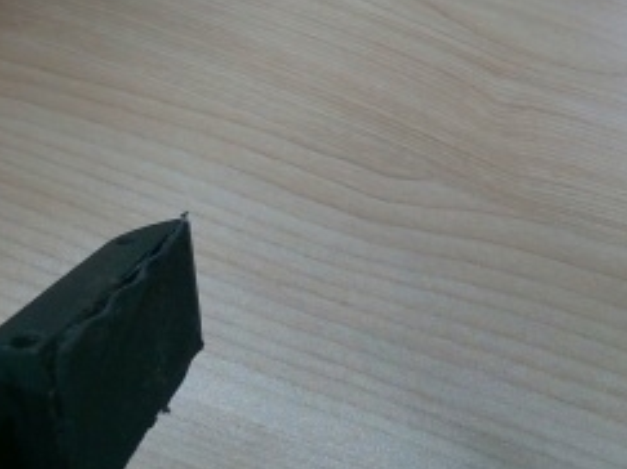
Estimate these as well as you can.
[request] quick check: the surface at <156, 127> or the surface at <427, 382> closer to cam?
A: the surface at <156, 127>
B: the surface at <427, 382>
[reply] B
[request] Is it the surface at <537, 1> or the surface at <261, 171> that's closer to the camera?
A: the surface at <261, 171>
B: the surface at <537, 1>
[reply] A
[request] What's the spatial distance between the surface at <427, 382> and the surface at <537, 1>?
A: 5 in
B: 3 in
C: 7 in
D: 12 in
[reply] C
